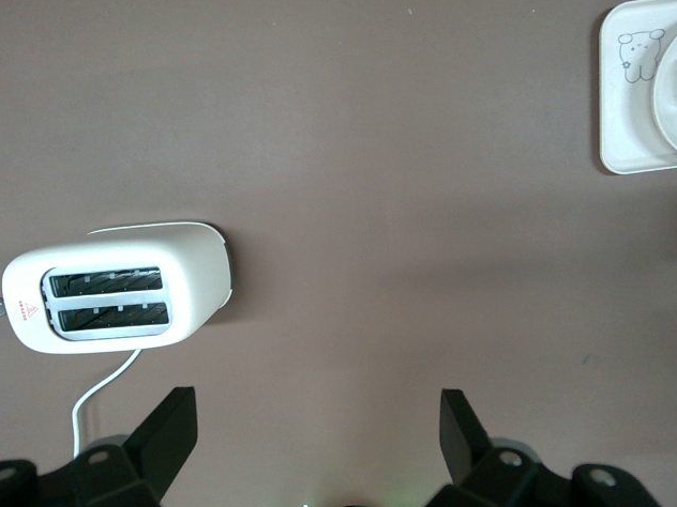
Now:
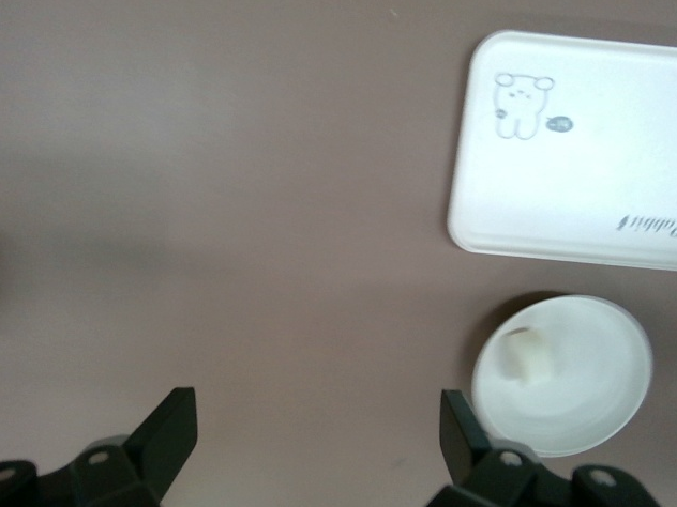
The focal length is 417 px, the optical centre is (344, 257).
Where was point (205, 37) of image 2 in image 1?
[399, 63]
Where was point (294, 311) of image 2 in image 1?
[491, 251]
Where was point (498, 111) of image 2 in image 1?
[624, 63]
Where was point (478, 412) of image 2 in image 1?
[651, 301]
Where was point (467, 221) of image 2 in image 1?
[614, 152]
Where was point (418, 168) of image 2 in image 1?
[569, 121]
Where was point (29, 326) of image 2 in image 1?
[294, 306]
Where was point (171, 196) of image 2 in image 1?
[389, 183]
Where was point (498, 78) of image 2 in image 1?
[620, 39]
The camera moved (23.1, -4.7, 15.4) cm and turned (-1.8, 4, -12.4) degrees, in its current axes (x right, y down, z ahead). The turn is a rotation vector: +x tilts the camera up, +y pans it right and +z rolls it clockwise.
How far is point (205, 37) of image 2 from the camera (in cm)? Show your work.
Match in image 1: (399, 63)
Lens distortion: small
Without the rotation = (399, 63) rotated by (1.8, -4, 12.4) degrees = (412, 62)
Disparity in x = 412 - 205 = 207 px
Pixels from centre = 412 - 344 = 68 px
Depth = (focal length * move right - pixels from centre * move ahead) / disparity = (417 * 23.1 - 68 * 15.4) / 207 = (9632.7 - 1047.2) / 207 = 8585.5 / 207 = 41.5 cm
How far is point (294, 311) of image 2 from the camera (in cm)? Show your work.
Match in image 1: (491, 251)
Lens distortion: small
Without the rotation = (491, 251) rotated by (1.8, -4, 12.4) degrees = (459, 266)
Disparity in x = 459 - 294 = 165 px
Pixels from centre = 459 - 344 = 115 px
Depth = (focal length * move right - pixels from centre * move ahead) / disparity = (417 * 23.1 - 115 * 15.4) / 165 = (9632.7 - 1771) / 165 = 7861.7 / 165 = 47.6 cm
